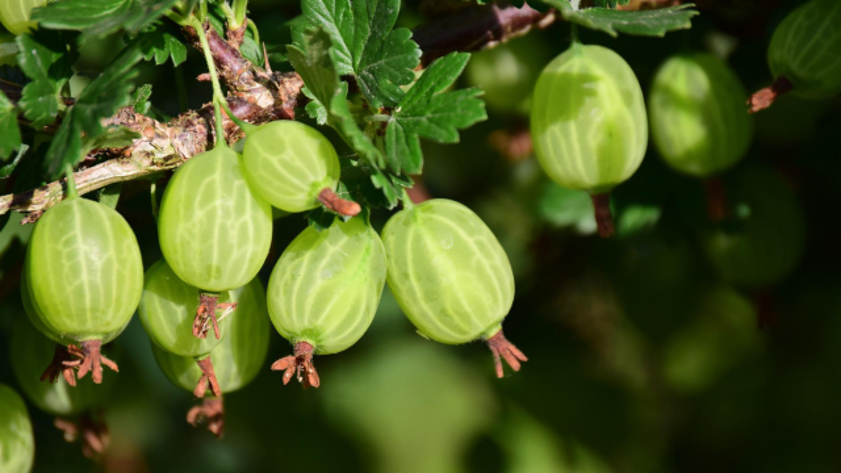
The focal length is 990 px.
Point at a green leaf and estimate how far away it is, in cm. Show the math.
Position in the image: (93, 111)
Opposite edges: (47, 174), (138, 41)
Size in pixels = √((138 − 47)² + (174 − 41)²) = 161 px
Actual size ≈ 2.3 cm
Depth = focal length × actual size / size in pixels = 990 × 2.3 / 161 = 14.1 cm
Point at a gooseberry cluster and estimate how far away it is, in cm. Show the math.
Position in the image: (225, 283)
Opposite edges: (24, 298), (501, 251)
Size in pixels = √((501 − 24)² + (298 − 251)²) = 479 px
Actual size ≈ 7.2 cm
Depth = focal length × actual size / size in pixels = 990 × 7.2 / 479 = 14.9 cm
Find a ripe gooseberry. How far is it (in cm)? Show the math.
Position in the image: (82, 277)
Opposite edges: (71, 180), (97, 382)
Size in pixels = √((97 − 71)² + (382 − 180)²) = 204 px
Actual size ≈ 2.9 cm
Depth = focal length × actual size / size in pixels = 990 × 2.9 / 204 = 14.1 cm
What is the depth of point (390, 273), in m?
0.154
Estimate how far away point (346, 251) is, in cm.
14.9
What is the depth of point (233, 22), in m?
0.163
